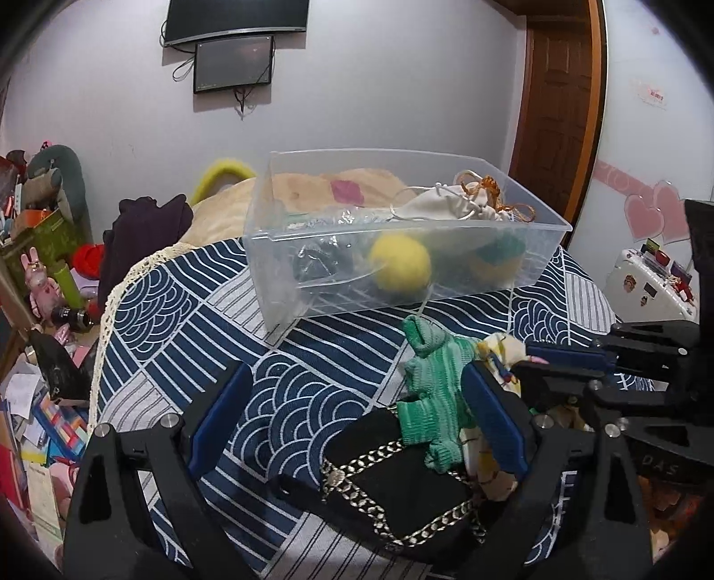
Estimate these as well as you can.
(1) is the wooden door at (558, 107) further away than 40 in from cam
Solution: Yes
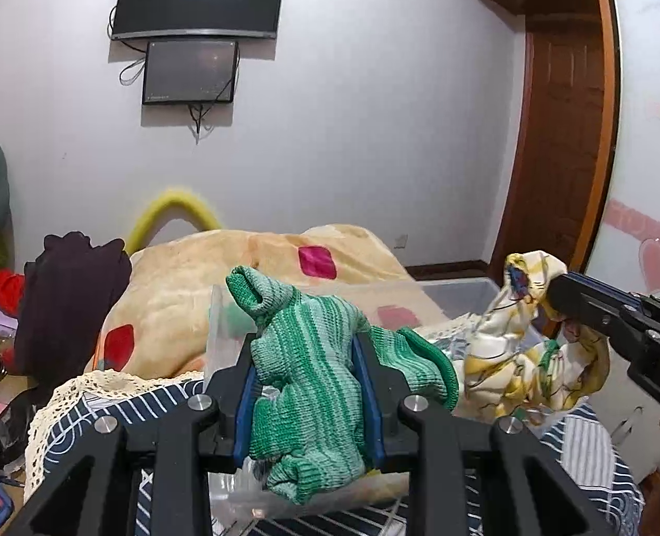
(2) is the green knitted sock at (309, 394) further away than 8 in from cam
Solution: No
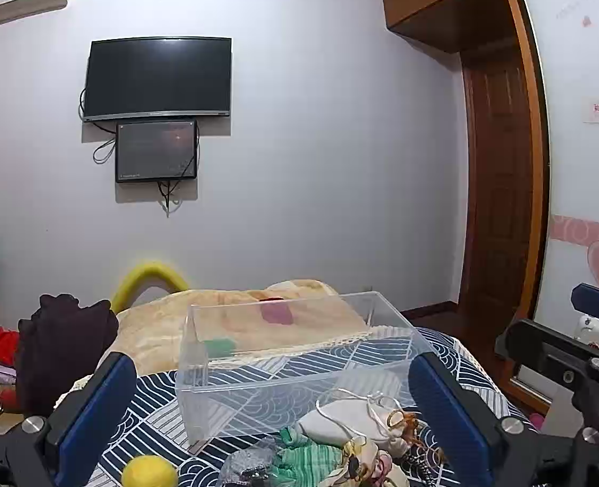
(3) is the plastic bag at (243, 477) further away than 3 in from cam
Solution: Yes
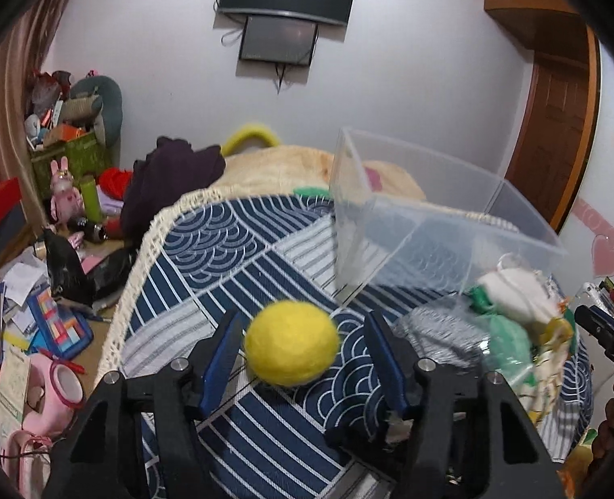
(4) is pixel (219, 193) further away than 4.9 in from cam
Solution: Yes
